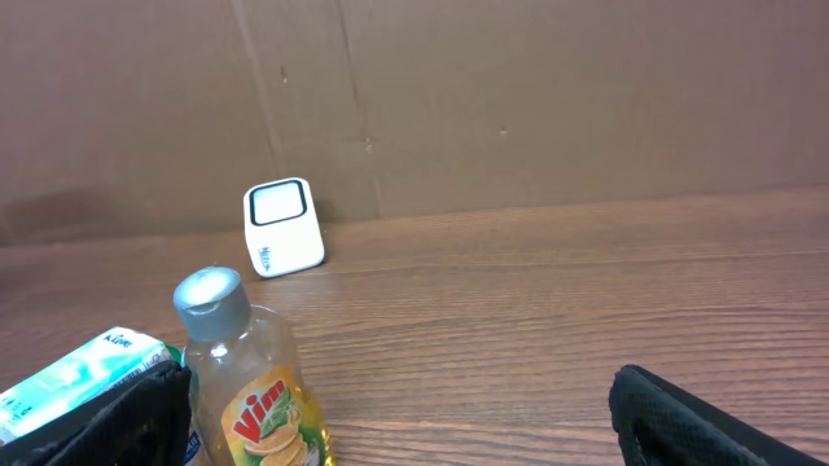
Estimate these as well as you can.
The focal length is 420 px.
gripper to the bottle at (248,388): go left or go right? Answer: left
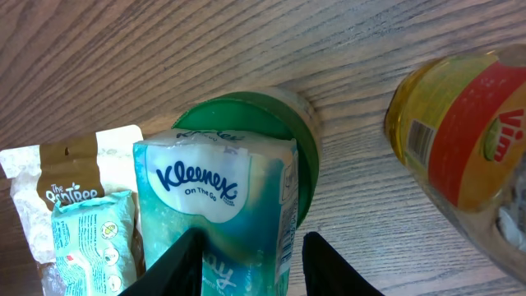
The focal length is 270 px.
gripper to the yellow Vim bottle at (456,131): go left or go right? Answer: right
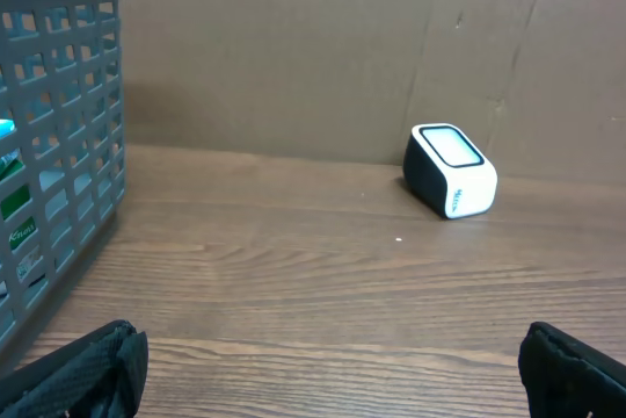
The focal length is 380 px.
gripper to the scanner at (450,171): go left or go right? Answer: right
